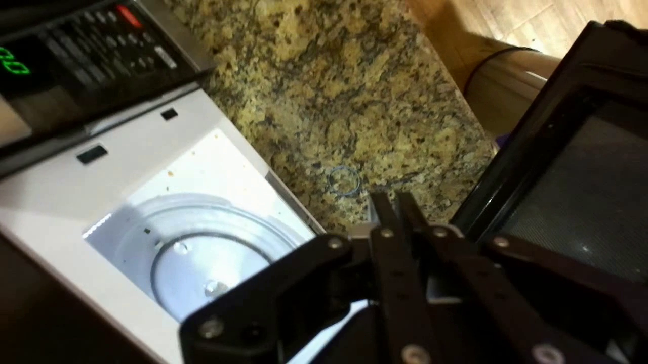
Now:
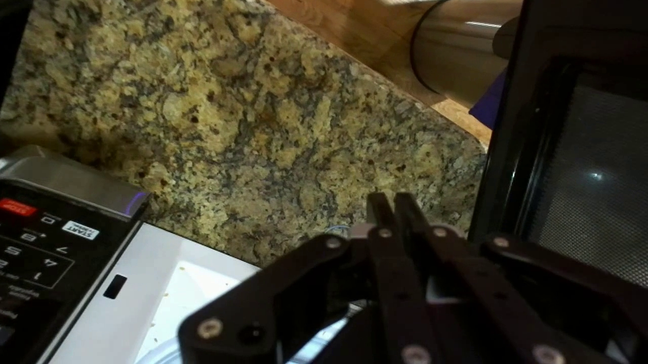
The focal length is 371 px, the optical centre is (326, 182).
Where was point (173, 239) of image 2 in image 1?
[217, 112]
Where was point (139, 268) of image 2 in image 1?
[189, 114]
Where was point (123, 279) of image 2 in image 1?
[176, 113]
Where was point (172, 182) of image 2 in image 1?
[235, 68]
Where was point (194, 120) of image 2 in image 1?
[276, 24]
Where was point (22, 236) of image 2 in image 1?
[129, 36]
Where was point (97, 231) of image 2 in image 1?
[175, 65]
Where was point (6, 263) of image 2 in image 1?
[116, 44]
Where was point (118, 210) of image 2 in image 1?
[194, 59]
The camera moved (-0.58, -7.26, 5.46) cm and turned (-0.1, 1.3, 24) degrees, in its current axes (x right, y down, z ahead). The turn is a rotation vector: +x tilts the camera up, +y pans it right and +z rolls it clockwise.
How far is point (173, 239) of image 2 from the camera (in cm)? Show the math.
In image 1: (217, 112)
Lens distortion: small
With the camera's turn undone = (217, 112) rotated by (0.1, -1.3, -24) degrees = (189, 163)
Shift in y = 163 - 239 = -76 px
Pixels from centre = 163 - 182 = -19 px
Depth = (focal length · move down - pixels from centre · move ahead) / shift = (371 · (-7.26) - (-19) · 5.46) / (-76) = (-2693.46 - (-103.74)) / (-76) = -2589.72 / (-76) = 34.1 cm
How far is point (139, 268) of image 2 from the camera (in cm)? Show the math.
In image 1: (189, 114)
Lens distortion: small
With the camera's turn undone = (189, 114) rotated by (0.1, -1.3, -24) degrees = (163, 177)
Shift in y = 177 - 268 = -91 px
Pixels from centre = 177 - 182 = -5 px
Depth = (focal length · move down - pixels from centre · move ahead) / shift = (371 · (-7.26) - (-5) · 5.46) / (-91) = (-2693.46 - (-27.3)) / (-91) = -2666.16 / (-91) = 29.3 cm
